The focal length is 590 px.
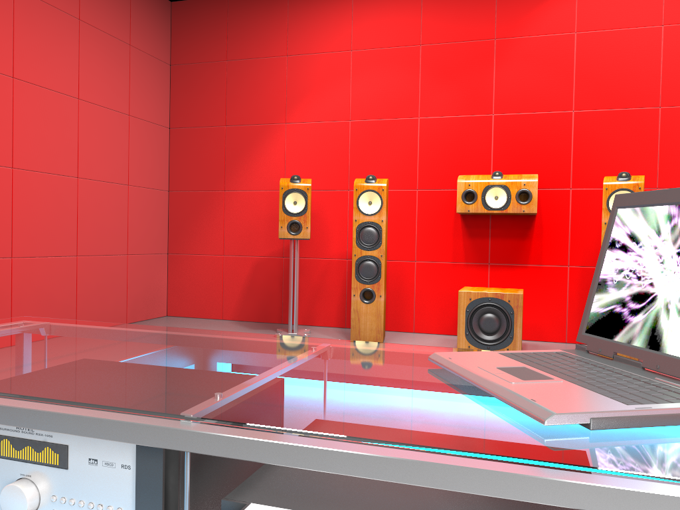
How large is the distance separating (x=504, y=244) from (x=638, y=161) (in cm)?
96

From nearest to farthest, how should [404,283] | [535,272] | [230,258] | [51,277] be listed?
[51,277] < [535,272] < [404,283] < [230,258]

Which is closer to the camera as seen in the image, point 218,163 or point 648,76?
point 648,76

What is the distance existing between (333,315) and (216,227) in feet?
3.80

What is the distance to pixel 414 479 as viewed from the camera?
571 mm

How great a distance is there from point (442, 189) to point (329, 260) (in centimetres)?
96

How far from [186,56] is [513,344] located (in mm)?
3287

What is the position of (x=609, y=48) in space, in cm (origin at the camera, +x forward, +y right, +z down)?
(371, 170, -130)

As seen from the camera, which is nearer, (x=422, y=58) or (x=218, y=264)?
(x=422, y=58)

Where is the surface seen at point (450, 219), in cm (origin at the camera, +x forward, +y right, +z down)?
(403, 76, -24)

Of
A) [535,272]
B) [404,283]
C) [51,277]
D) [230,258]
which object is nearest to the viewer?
[51,277]

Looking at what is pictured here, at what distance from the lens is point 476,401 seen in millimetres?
731

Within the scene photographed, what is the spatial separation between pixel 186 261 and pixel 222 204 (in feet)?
1.81

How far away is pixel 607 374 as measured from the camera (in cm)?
81

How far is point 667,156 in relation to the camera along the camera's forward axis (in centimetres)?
363

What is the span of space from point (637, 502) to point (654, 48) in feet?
12.6

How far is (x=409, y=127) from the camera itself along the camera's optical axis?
4.11 metres

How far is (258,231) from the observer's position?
4.47 metres

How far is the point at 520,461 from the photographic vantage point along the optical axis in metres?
0.54

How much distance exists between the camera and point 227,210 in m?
4.55

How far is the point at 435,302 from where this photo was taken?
13.4ft

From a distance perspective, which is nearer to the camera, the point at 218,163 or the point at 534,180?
the point at 534,180

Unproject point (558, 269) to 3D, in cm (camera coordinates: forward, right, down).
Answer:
(383, 142, 10)
